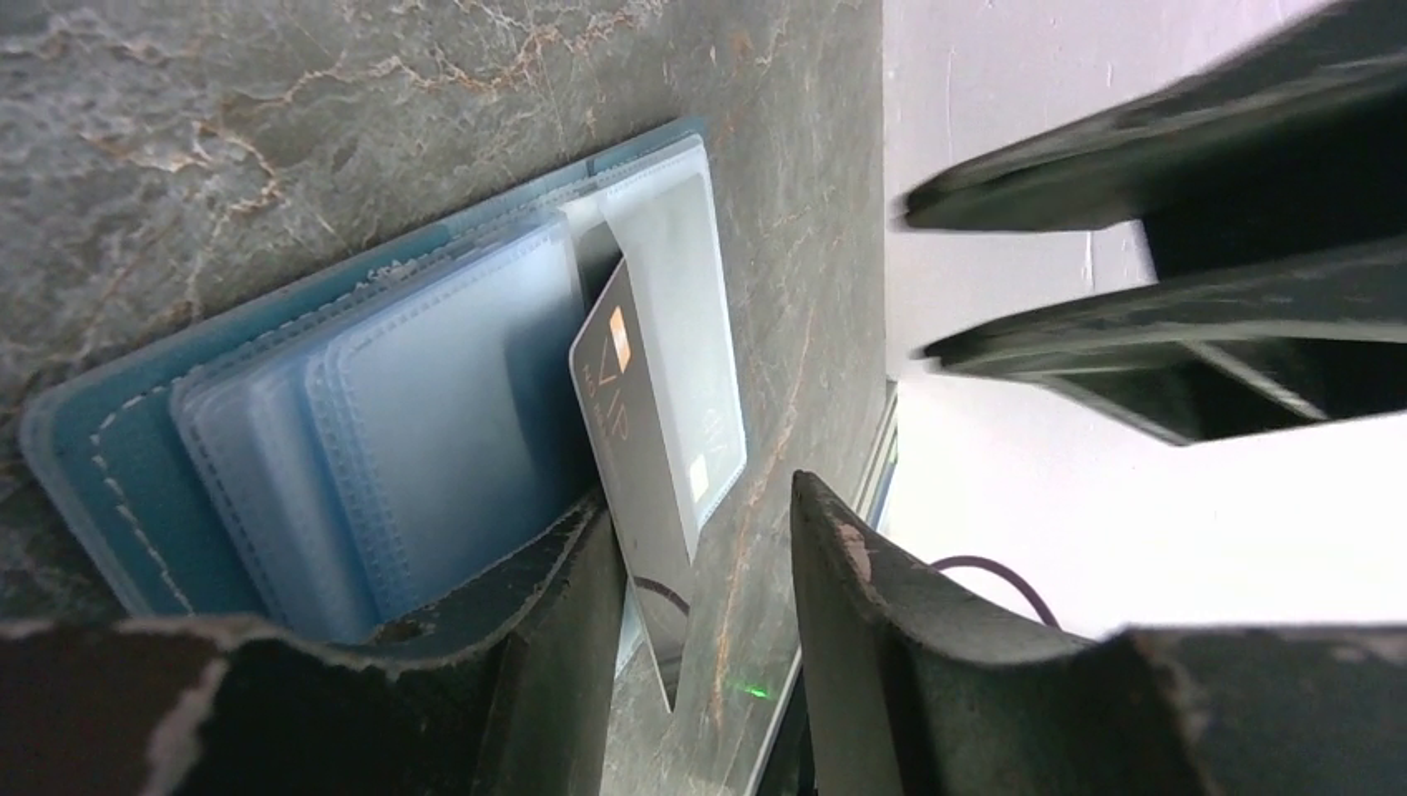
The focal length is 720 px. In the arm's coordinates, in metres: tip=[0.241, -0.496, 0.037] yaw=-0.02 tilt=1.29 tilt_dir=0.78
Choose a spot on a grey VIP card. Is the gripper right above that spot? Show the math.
Grey VIP card: pixel (613, 385)
Going straight down, the gripper lands at: (653, 484)
Offset right in the image ≈ -0.020 m
Offset up in the image ≈ 0.024 m
Image right, in the arm's axes = (cos(yaw), sin(yaw)) = (cos(-0.02), sin(-0.02)) = (1.000, -0.020)
Image up, in the arm's axes = (-sin(yaw), cos(yaw)) = (0.020, 1.000)
Move = offset right × image right + offset up × image up = -0.020 × (1.000, -0.020) + 0.024 × (0.020, 1.000) = (-0.020, 0.024) m
Target = tip + move = (0.241, -0.496) + (-0.020, 0.024) = (0.221, -0.472) m
Distance to move = √((-0.020)² + 0.024²) = 0.031 m
Lined up (within 0.02 m)? 0.031 ≥ 0.02, so no
